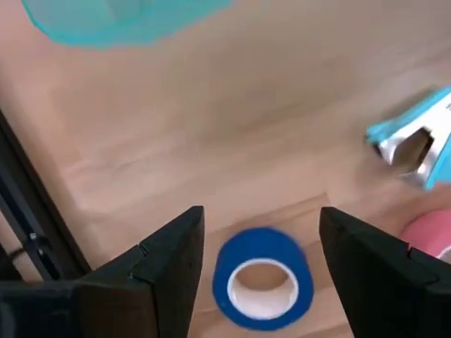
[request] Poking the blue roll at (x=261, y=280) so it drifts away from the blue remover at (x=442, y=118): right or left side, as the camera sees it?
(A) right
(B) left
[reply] (A) right
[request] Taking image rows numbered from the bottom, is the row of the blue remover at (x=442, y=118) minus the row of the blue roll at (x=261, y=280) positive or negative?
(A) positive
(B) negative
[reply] (A) positive
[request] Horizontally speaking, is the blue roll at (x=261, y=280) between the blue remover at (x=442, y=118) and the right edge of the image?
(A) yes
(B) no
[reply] (B) no
